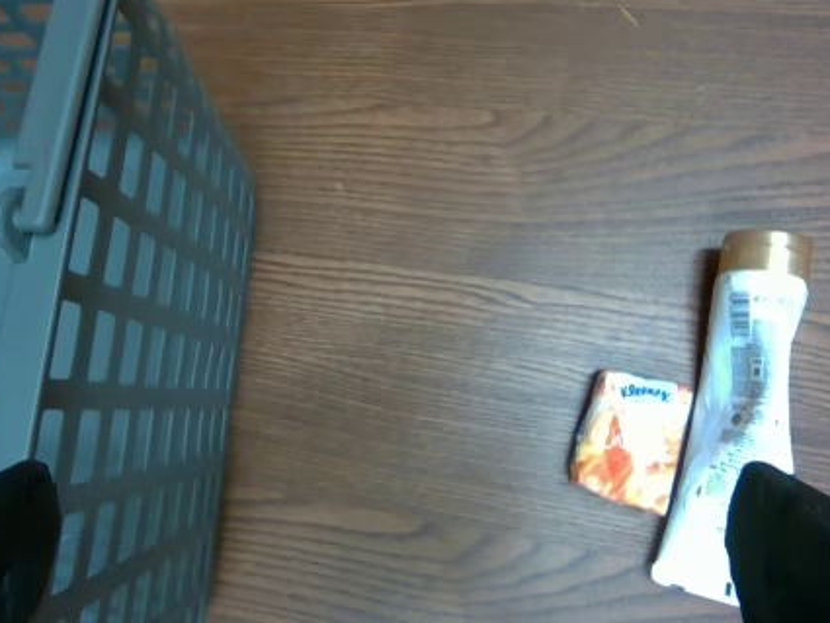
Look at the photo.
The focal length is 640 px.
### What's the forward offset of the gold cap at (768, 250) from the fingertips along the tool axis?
25.7 cm

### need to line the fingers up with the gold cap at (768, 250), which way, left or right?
right

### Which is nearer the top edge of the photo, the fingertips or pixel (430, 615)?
the fingertips

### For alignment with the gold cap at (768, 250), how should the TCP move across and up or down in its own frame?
right 21.8 cm and down 7.4 cm

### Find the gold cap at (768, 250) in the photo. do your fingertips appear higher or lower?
lower

